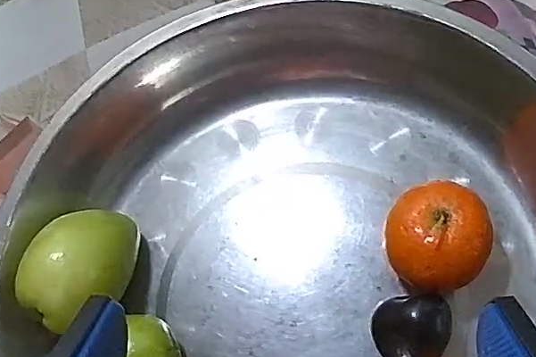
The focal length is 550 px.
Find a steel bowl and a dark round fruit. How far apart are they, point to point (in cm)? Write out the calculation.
Steel bowl: at (258, 136), depth ≈ 22.0 cm
Dark round fruit: at (412, 328), depth ≈ 16.4 cm
Difference across the image ≈ 8.1 cm
Depth difference = 22.0 − 16.4 = 5.6 cm
Total distance = √(difference across the image² + depth difference²) = √(8.1² + 5.6²) = 9.8 cm
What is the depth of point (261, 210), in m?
0.210
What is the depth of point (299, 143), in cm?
21.7
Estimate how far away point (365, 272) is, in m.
0.196
